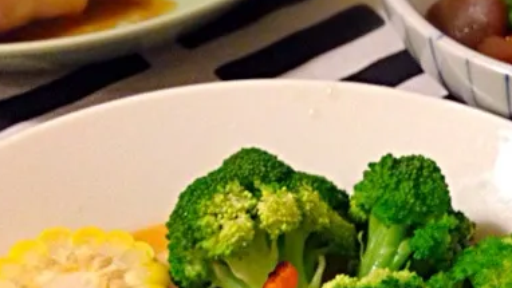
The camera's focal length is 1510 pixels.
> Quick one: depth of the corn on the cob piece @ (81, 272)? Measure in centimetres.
33.6 cm
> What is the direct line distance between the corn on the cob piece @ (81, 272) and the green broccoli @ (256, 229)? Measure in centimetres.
4.0 cm
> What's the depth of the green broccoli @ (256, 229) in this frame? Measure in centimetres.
33.4 cm
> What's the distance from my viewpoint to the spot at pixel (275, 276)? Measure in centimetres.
33.0 cm
